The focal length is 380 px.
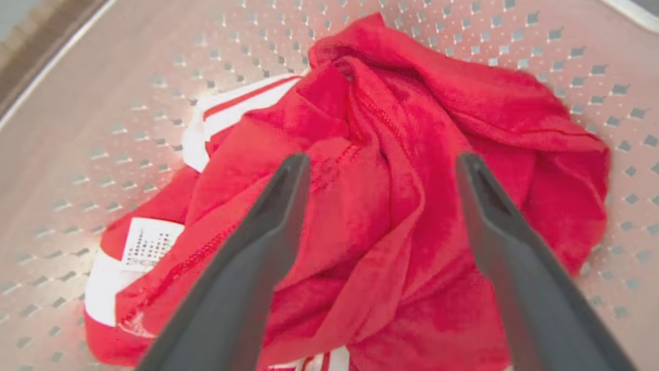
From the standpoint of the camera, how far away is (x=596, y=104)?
15.3cm

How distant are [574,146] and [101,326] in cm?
24.6

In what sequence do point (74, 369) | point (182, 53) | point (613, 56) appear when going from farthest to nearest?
point (74, 369) → point (182, 53) → point (613, 56)

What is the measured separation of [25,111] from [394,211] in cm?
14.5

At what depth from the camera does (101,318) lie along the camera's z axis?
211 millimetres

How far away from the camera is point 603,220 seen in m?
0.15

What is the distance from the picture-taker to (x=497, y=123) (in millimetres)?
177

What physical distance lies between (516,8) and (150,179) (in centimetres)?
21.0

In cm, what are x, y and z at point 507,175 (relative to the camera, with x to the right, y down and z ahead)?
(8.8, -0.4, 17.8)

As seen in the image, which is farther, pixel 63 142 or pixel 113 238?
pixel 113 238

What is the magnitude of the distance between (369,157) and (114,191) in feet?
0.43

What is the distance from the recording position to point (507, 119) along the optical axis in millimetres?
176

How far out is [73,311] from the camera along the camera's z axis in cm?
22.0

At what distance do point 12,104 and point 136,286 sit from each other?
0.10 m

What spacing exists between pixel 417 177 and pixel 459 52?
3.33 inches

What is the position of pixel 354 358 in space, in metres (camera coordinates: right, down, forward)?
(0.011, 0.074, 0.172)

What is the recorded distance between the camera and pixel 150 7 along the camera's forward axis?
154 mm

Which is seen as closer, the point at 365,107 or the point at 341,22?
the point at 365,107

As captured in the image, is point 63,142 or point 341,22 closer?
point 63,142

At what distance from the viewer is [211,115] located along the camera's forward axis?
225mm

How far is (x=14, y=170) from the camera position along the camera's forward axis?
0.16 meters

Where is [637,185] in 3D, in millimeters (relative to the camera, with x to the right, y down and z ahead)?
(128, 1, 139)

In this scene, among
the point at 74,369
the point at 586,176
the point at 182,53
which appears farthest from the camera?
the point at 74,369
